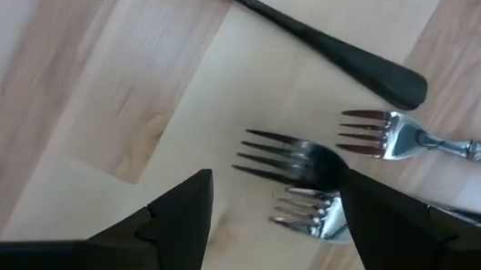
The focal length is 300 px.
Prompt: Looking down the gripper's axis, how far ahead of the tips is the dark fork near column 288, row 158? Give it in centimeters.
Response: 3.4 cm

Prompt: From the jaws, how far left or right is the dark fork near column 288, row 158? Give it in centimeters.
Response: 0.8 cm right

